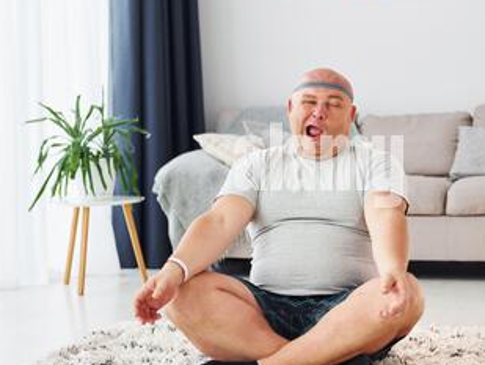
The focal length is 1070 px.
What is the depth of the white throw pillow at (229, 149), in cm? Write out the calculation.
Endpoints: (194, 140), (264, 143)
Physical size ≈ 34.1 cm
Size in pixels = √((264 - 194)² + (143 - 140)²) = 70 px
Distance = focal length · physical size / size in pixels = 1070 · 34.1 / 70 = 521.2 cm
